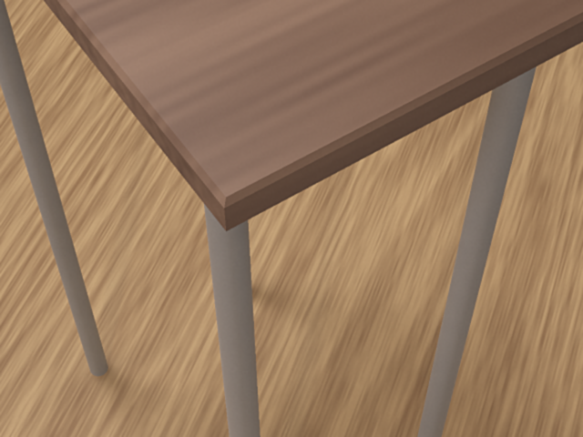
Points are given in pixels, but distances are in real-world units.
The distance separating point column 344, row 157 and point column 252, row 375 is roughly 80 millimetres.
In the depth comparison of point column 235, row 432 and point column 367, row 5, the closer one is point column 367, row 5.
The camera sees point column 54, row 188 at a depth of 351 millimetres.
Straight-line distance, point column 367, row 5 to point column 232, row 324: 70 millimetres.
